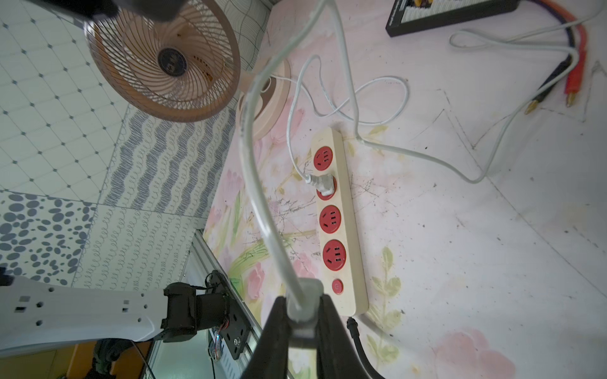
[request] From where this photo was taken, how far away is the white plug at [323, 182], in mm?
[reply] 291
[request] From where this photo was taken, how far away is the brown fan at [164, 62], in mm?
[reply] 374
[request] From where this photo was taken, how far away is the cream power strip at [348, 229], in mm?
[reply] 284
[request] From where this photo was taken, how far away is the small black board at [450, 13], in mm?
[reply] 255
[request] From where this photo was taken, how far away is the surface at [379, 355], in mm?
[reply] 245
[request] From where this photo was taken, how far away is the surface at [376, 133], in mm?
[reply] 309
